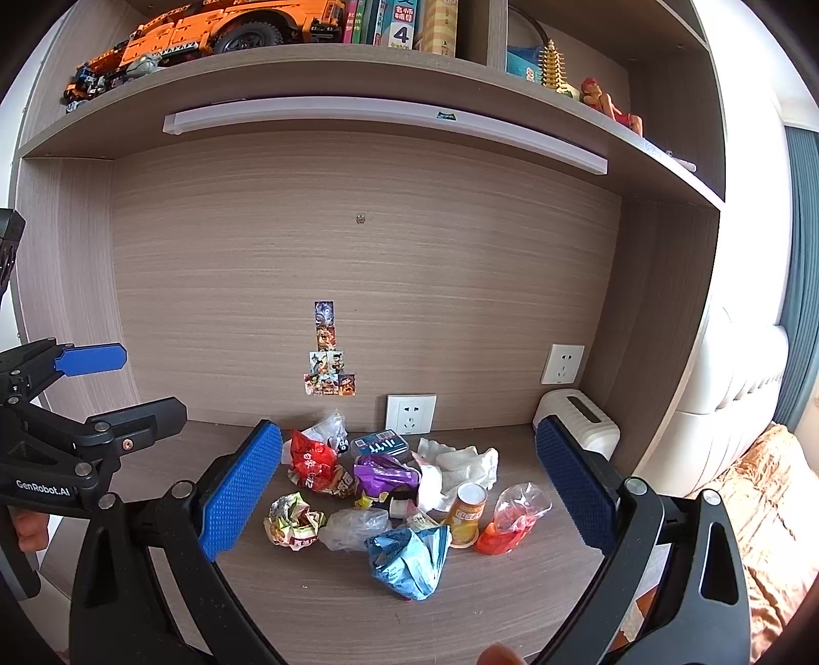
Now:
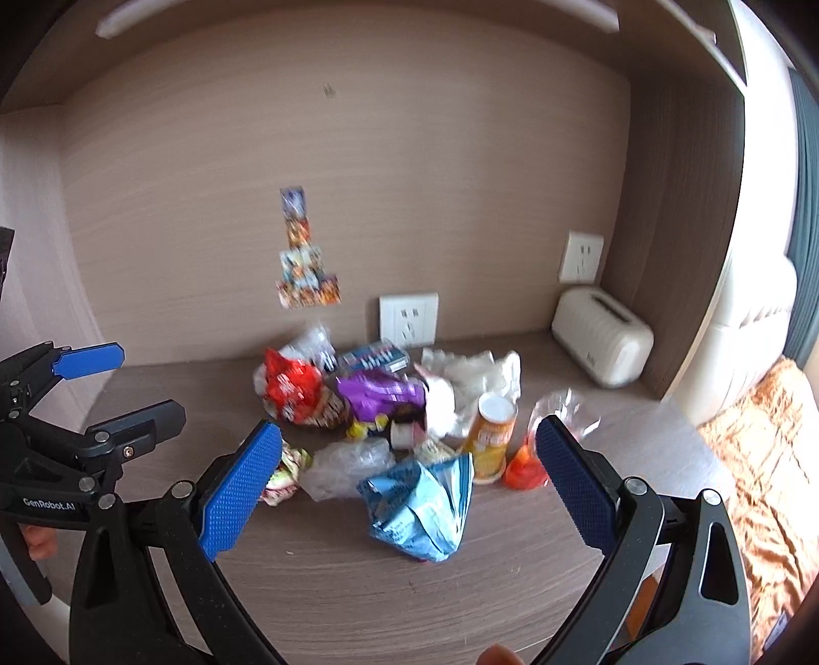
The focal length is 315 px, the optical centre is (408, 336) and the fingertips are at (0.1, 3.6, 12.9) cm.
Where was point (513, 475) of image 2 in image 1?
[482, 544]
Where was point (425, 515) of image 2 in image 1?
[412, 564]
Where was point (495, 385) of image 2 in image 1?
[474, 474]
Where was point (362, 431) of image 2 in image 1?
[368, 503]
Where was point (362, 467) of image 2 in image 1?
[368, 529]
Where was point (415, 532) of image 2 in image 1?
[404, 576]
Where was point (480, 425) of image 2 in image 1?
[458, 505]
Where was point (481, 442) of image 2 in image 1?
[458, 517]
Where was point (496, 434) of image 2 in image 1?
[469, 512]
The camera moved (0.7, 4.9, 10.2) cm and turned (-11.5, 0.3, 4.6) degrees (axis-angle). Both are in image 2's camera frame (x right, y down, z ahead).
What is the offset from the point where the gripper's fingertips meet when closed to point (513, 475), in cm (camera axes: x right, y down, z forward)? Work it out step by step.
In image 1: (482, 544)
Lens distortion: too large to triangulate
Depth ≈ 29.7 cm
Right of the camera ≈ 11.1 cm
Down from the camera ≈ 14.8 cm
From the fingertips = (right, down, depth) - fingertips = (11.1, 14.8, 29.7) - (0.1, 3.6, 12.9) = (11.0, 11.2, 16.8) cm
Between the fingers? no
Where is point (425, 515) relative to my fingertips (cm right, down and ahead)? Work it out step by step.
In image 1: (412, 564)
Lens distortion: too large to triangulate
Depth ≈ 18.7 cm
Right of the camera ≈ 1.2 cm
Down from the camera ≈ 12.0 cm
From the fingertips = (right, down, depth) - fingertips = (1.2, 12.0, 18.7) - (0.1, 3.6, 12.9) = (1.1, 8.4, 5.8) cm
Between the fingers? no
